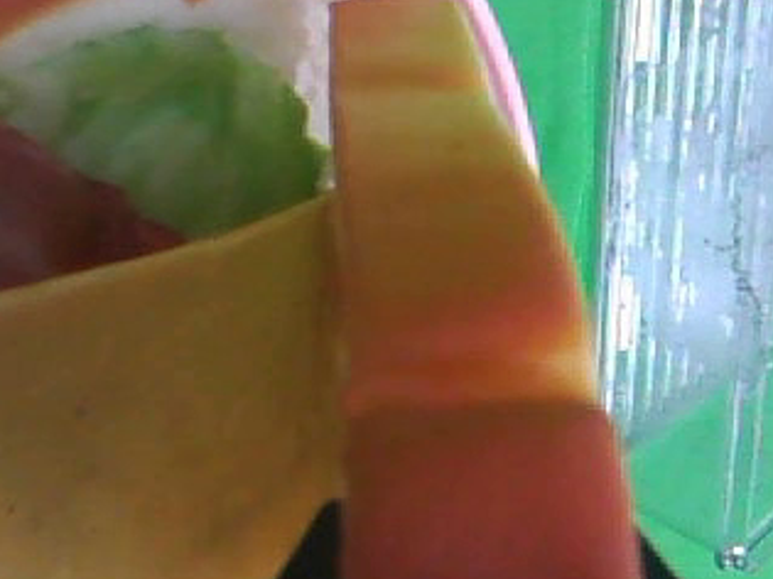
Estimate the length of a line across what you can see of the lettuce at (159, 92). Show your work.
True size ≈ 2.4 cm
Opposite edges: (104, 179), (199, 30)
Size in the image = √((199 − 104)² + (179 − 30)²) = 177 px
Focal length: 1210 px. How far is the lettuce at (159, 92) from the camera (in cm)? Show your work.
Depth = focal length × true size / size in the image = 1210 × 2.4 / 177 = 16.4 cm
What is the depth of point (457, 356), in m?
0.087
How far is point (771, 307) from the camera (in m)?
0.413
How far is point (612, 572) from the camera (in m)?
0.076
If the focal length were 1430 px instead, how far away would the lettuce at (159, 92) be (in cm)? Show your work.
Depth = focal length × true size / size in the image = 1430 × 2.4 / 177 = 19.4 cm
